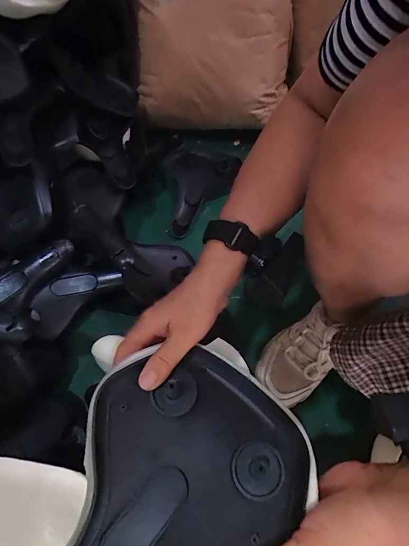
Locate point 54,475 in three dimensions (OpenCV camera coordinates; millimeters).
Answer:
(-168, 227, 374)

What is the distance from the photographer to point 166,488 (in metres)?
0.259

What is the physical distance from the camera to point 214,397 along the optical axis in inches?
11.80

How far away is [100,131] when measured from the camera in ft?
2.119

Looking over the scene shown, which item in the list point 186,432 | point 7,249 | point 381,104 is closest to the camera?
point 381,104

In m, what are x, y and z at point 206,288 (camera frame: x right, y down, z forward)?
(0.002, 0.014, 0.305)

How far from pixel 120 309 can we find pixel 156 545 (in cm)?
44.2

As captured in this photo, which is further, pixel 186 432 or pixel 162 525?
pixel 186 432

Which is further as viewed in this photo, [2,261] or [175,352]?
[2,261]

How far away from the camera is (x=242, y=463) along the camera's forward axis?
0.869 ft

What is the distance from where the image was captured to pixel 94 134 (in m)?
0.641

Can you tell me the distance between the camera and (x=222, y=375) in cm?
31.0

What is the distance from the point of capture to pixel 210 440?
28.2cm

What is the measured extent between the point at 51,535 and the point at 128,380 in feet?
0.697

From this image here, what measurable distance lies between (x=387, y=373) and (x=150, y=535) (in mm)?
290

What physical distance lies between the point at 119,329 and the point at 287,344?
31.1cm

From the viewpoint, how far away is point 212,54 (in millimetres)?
628

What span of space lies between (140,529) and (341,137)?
0.971ft

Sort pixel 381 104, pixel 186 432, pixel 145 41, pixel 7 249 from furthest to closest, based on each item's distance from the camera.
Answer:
pixel 145 41, pixel 7 249, pixel 186 432, pixel 381 104

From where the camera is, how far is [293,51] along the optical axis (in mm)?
702

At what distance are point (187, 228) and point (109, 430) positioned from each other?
1.581 feet

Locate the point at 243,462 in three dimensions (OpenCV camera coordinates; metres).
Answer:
(0.031, 0.150, 0.266)

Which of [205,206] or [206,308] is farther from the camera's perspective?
[205,206]
